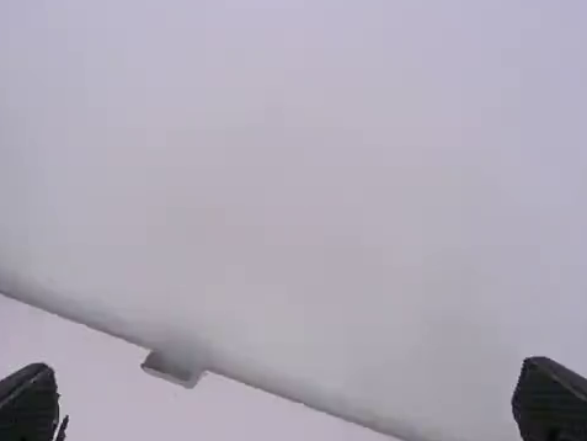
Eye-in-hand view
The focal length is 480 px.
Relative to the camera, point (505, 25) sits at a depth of 35 cm.
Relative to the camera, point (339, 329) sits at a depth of 50 cm.
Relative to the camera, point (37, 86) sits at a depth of 48 cm.
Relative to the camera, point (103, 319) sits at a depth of 59 cm.
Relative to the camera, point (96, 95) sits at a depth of 47 cm.
